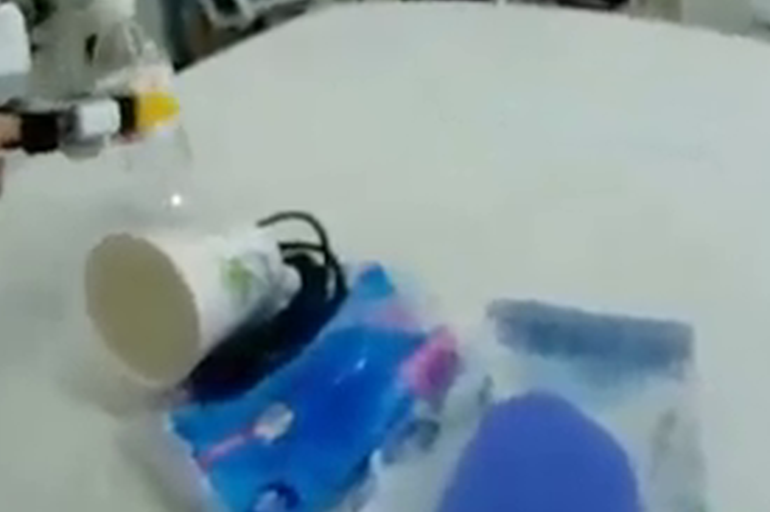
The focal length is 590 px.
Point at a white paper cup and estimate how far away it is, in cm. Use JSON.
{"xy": [175, 289], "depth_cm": 24.2}
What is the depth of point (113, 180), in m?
0.53
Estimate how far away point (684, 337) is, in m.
0.23
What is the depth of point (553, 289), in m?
0.31
